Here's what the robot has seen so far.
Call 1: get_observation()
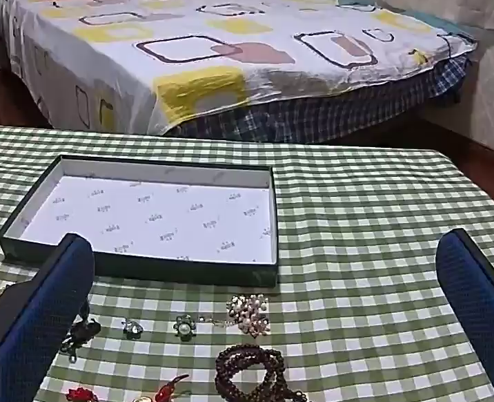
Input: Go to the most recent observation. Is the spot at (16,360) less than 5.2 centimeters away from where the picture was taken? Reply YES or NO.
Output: NO
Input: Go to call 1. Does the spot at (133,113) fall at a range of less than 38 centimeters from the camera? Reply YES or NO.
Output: NO
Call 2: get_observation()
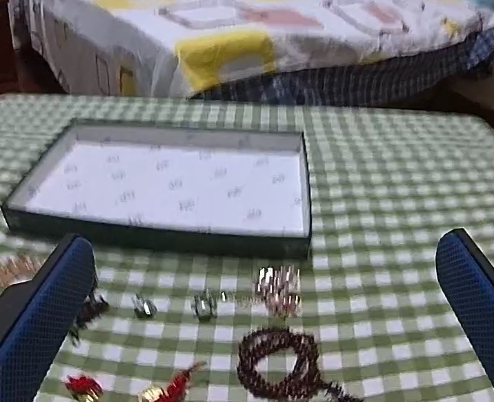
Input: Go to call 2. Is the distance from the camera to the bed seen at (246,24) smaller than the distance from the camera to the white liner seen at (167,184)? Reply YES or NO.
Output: NO
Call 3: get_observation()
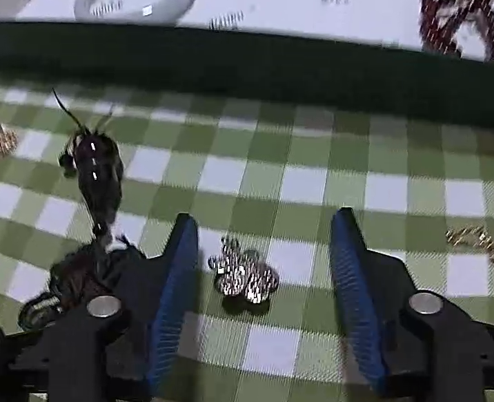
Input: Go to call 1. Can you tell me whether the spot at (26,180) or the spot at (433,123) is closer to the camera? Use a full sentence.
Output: Between the spot at (26,180) and the spot at (433,123), the one closer to the camera is the spot at (26,180).
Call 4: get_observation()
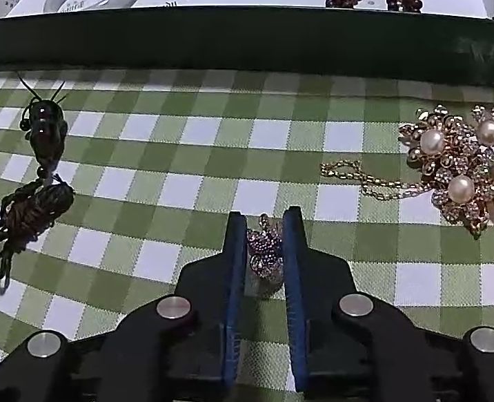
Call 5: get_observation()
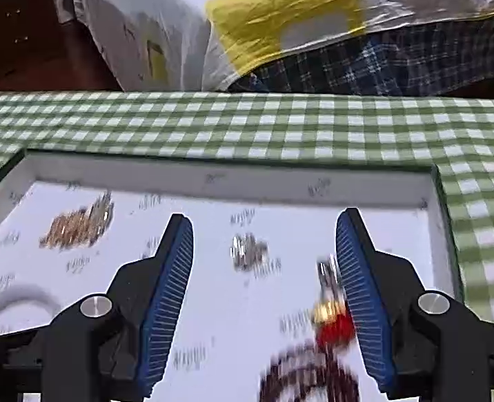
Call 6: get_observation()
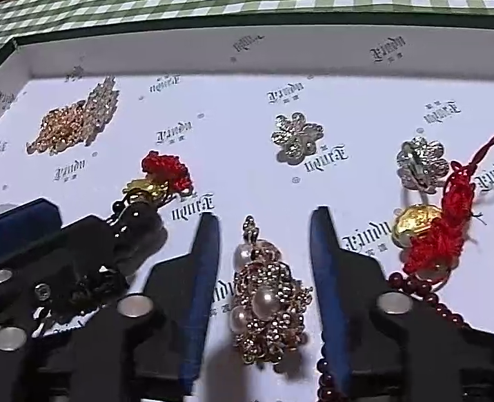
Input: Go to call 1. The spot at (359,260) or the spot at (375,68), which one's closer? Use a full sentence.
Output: The spot at (375,68) and the spot at (359,260) differ in depth, and the closer of them is the spot at (359,260).
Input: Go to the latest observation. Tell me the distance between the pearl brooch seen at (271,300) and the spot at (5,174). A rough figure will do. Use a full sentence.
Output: The real-world distance between the pearl brooch seen at (271,300) and the spot at (5,174) is approximately 18 centimeters.
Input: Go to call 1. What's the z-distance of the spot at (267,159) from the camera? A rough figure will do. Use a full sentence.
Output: The estimated depth of the spot at (267,159) from the camera is 73 centimeters.
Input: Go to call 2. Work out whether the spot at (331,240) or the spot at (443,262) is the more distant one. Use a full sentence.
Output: Comparing how far the spot at (331,240) and the spot at (443,262) are from the camera, the farther is the spot at (331,240).
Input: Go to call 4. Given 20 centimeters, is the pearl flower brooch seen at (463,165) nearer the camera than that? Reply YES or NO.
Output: YES
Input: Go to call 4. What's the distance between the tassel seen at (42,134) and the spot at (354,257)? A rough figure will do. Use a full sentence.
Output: The real-world distance between the tassel seen at (42,134) and the spot at (354,257) is approximately 14 centimeters.
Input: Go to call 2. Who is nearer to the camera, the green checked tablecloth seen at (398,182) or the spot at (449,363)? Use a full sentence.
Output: The nearer to the camera, of the green checked tablecloth seen at (398,182) and the spot at (449,363), is the spot at (449,363).
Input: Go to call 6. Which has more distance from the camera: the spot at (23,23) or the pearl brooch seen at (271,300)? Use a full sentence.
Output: From the camera's viewpoint, the farther of the pearl brooch seen at (271,300) and the spot at (23,23) is the spot at (23,23).
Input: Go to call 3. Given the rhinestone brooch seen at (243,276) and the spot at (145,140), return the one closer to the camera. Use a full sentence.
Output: Between the rhinestone brooch seen at (243,276) and the spot at (145,140), the one that comes first in depth is the rhinestone brooch seen at (243,276).
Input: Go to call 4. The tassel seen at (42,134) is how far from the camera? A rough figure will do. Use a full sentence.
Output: The tassel seen at (42,134) appears at a camera distance of 17 centimeters.
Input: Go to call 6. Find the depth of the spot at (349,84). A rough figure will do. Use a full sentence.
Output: From where the picture was taken, the spot at (349,84) is about 20 centimeters away.
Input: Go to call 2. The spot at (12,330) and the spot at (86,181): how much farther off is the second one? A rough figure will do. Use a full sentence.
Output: The depth gap between the spot at (12,330) and the farther spot at (86,181) is 43 centimeters.
